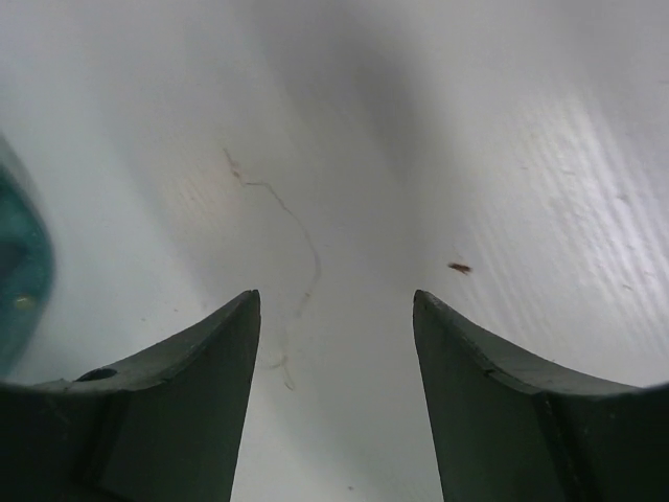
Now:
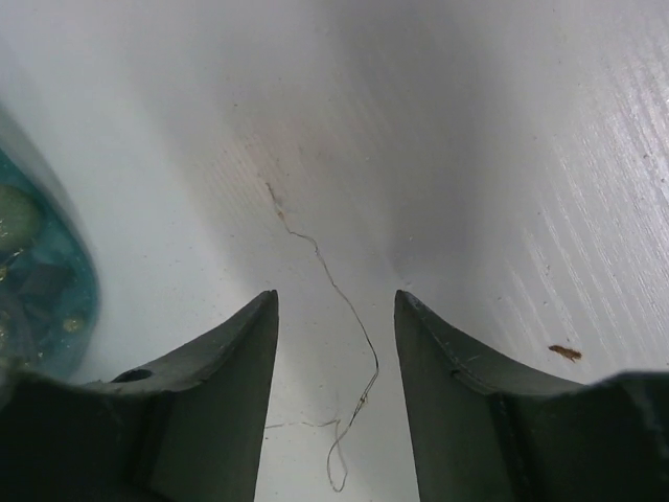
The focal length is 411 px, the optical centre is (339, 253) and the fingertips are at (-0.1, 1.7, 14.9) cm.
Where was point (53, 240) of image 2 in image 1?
[8, 218]
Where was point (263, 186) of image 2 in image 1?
[220, 152]
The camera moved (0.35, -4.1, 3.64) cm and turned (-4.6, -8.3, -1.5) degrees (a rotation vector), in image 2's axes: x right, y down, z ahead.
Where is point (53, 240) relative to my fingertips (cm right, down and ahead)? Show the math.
Match in image 1: (8, 218)
Lens distortion: small
With the camera's turn undone = (8, 218) rotated by (4.6, 8.3, 1.5) degrees = (95, 182)
Parallax in y = 182 - 240 = -58 px
Pixels from centre = 182 - 253 = -71 px
Depth = (focal length * move down - pixels from centre * move ahead) / parallax = (411 * (-4.1) - (-71) * 3.64) / (-58) = (-1685.1 - (-258.44)) / (-58) = -1426.66 / (-58) = 24.6 cm
Right of the camera: about -17.3 cm
Down from the camera: about -0.8 cm
Offset = (right, down, depth) - fingertips = (-17.3, -0.8, 24.6) - (-0.1, 1.7, 14.9) = (-17.2, -2.5, 9.7) cm
Between the fingers? no
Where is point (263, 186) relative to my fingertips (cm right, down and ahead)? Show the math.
Match in image 1: (220, 152)
Lens distortion: small
With the camera's turn undone = (220, 152) rotated by (4.6, 8.3, 1.5) degrees = (283, 118)
Parallax in y = 118 - 186 = -68 px
Pixels from centre = 118 - 253 = -135 px
Depth = (focal length * move down - pixels from centre * move ahead) / parallax = (411 * (-4.1) - (-135) * 3.64) / (-68) = (-1685.1 - (-491.4)) / (-68) = -1193.7 / (-68) = 17.6 cm
Right of the camera = (x - centre x) * depth / focal length = (263 - 339) * 17.6 / 411 = -3.3 cm
Down from the camera = (y - centre y) * depth / focal length = (186 - 253) * 17.6 / 411 = -2.9 cm
Offset = (right, down, depth) - fingertips = (-3.3, -2.9, 17.6) - (-0.1, 1.7, 14.9) = (-3.2, -4.6, 2.7) cm
Between the fingers? no
